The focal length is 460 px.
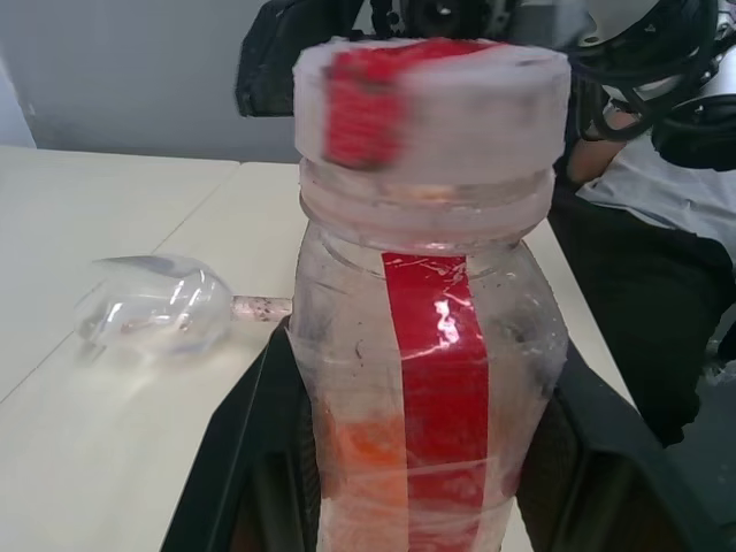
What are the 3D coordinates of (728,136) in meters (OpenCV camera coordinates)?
(0.231, -0.092, 0.284)

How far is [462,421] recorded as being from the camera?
0.200ft

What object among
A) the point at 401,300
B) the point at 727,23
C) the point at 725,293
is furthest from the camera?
the point at 725,293

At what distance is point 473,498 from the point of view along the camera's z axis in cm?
6.8

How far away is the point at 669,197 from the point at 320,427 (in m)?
1.076

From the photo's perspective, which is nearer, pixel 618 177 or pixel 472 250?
pixel 472 250

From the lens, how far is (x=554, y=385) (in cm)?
6.3

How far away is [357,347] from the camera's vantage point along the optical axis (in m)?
0.061

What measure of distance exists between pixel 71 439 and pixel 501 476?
261 millimetres

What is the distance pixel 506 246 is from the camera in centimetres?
6.4

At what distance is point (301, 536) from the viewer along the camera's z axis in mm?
62

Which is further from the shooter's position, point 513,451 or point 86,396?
point 86,396

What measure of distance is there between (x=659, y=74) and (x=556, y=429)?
10.38 inches

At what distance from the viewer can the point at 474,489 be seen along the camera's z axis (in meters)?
0.067

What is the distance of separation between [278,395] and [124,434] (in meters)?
0.232

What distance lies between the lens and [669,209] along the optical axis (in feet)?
2.994

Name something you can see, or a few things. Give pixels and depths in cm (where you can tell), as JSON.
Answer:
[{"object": "wine glass", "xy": [155, 323]}, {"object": "red label strip", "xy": [443, 381], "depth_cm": 5.9}]

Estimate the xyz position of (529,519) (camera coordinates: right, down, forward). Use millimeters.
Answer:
(25, 37, 70)
